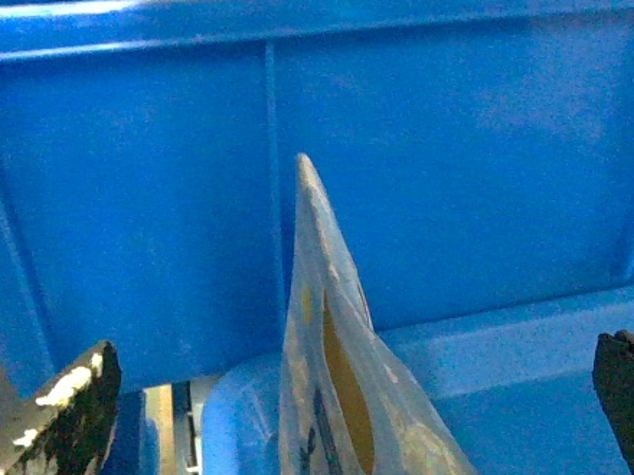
Prompt: to point at the flower gift bag at pixel <347, 459> how must the gripper move in left right and up down
Response: left by 0.2 centimetres, down by 3.2 centimetres

